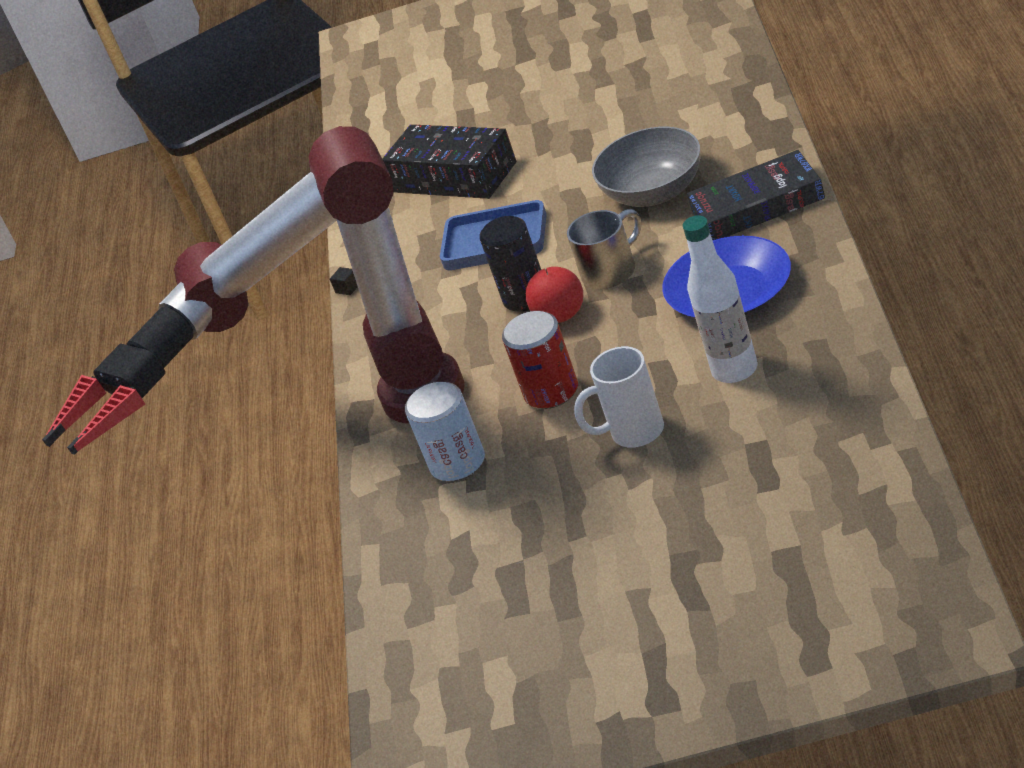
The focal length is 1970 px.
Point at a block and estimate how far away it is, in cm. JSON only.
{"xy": [343, 281], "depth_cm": 284.5}
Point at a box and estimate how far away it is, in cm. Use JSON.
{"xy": [757, 195], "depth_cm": 270.7}
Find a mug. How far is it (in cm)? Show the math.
Position in the image: (603, 247)
Edges: (603, 210), (606, 288)
Apparent span = sqrt((606 - 603)^2 + (288 - 210)^2) = 78 px
Actual span ≈ 11.0 cm
Depth = focal length * actual span / apparent span = 1970 * 11.0 / 78 = 277.8 cm
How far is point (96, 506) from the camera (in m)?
3.87
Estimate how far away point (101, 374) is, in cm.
256.9
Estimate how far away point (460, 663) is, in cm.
224.0
